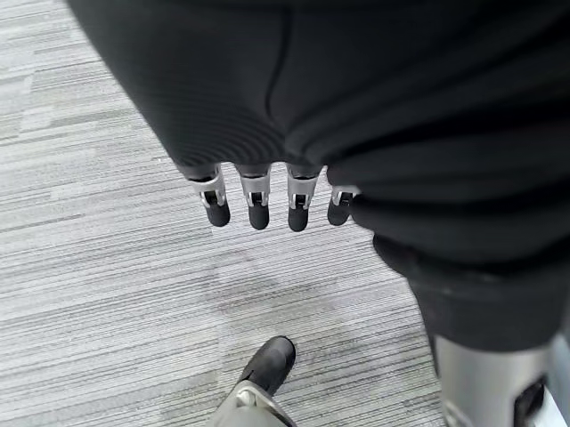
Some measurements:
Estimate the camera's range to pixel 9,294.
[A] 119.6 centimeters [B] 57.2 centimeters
B
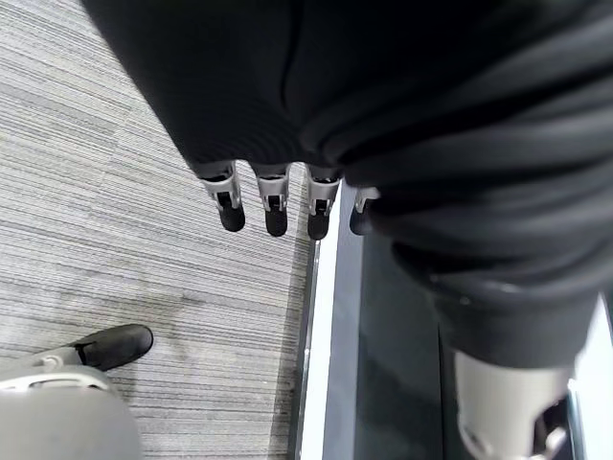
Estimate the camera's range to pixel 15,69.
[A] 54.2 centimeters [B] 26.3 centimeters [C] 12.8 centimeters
A
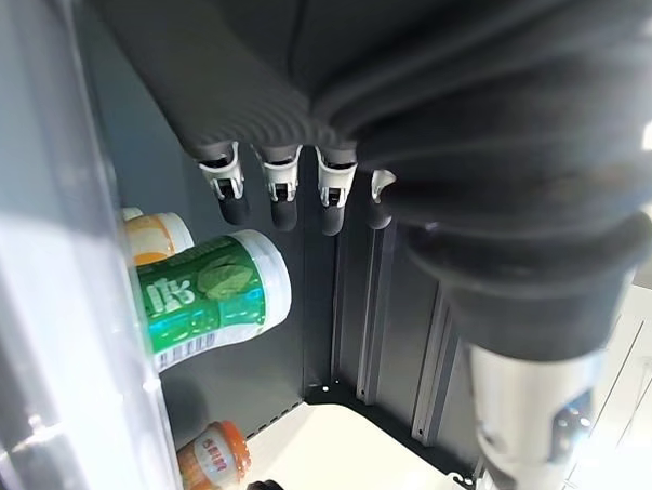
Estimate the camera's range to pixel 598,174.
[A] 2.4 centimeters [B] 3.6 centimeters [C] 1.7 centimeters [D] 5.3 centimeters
D
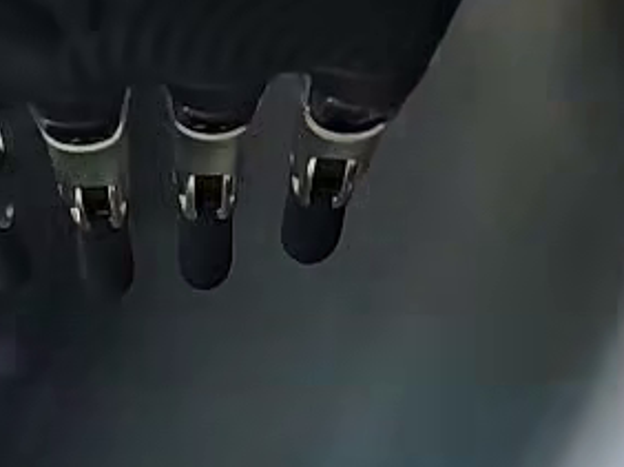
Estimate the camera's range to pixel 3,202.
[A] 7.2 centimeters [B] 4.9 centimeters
A
